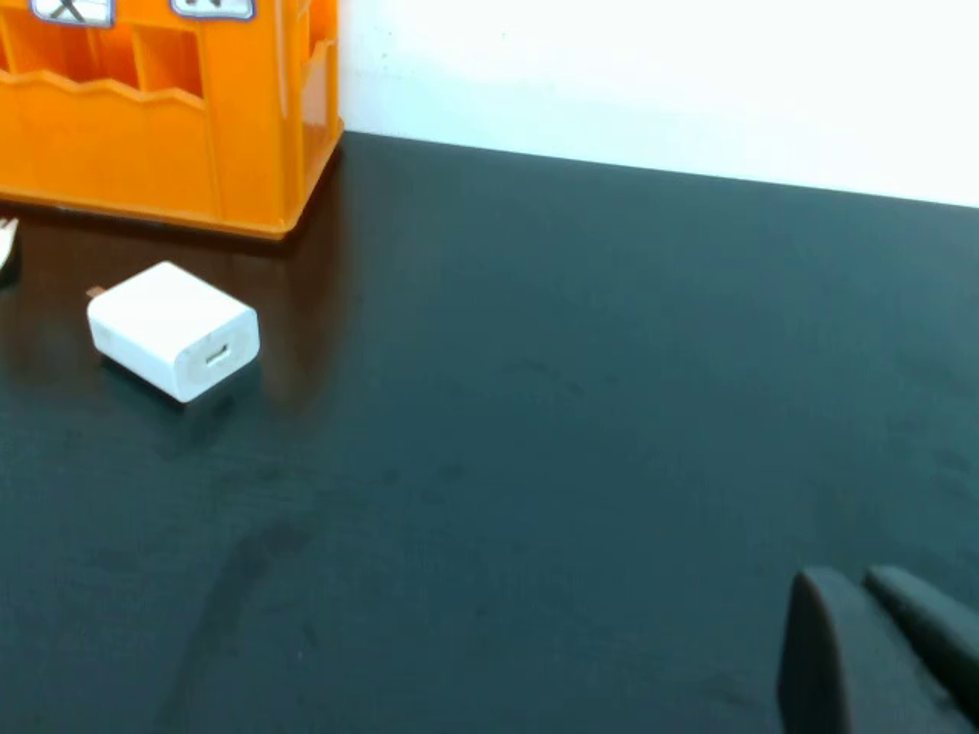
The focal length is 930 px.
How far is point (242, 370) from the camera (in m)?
0.418
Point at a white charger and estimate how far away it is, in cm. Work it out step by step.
Location: (178, 332)
Edges: (110, 289), (238, 368)
Size in pixels = sqrt((238 - 110)**2 + (368 - 289)**2) = 150 px
Actual size ~ 6.3 cm
Depth = focal length * actual size / size in pixels = 930 * 6.3 / 150 = 39.1 cm
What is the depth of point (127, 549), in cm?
34.1
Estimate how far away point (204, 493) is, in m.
0.364
